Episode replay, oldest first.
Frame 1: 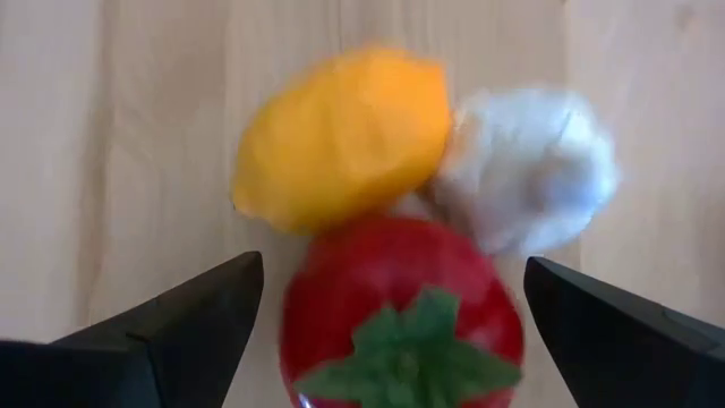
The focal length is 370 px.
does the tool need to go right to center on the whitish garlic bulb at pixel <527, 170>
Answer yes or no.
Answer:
yes
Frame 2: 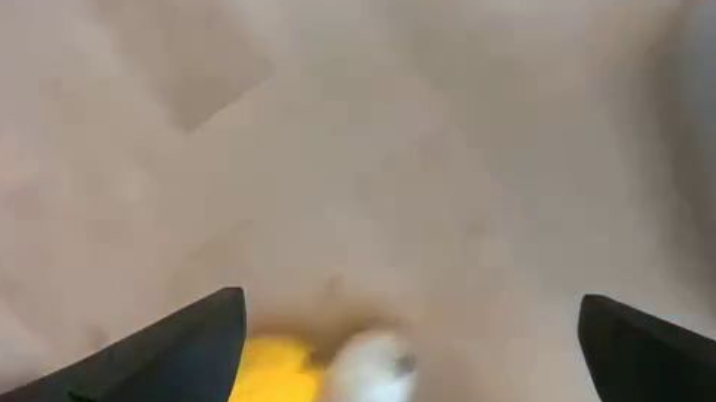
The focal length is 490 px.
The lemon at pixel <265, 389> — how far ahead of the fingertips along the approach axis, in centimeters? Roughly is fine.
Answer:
approximately 7 centimetres
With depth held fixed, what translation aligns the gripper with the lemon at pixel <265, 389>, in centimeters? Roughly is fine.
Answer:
6 centimetres left; 8 centimetres down
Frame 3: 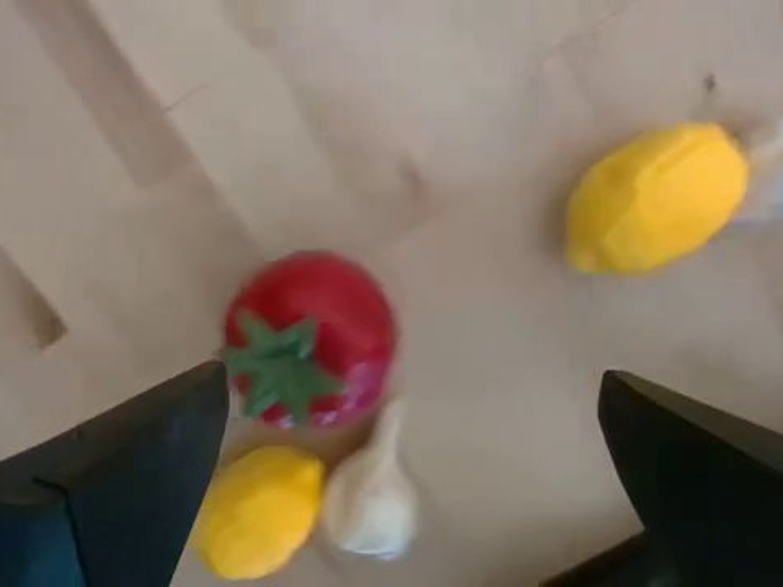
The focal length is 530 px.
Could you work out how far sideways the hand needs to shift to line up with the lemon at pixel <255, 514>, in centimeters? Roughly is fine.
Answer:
6 centimetres left
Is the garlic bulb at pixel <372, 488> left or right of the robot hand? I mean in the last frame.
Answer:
left
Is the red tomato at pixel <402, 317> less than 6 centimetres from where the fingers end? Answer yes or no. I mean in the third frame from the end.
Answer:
yes
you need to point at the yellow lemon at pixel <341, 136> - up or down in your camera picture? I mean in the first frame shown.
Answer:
up
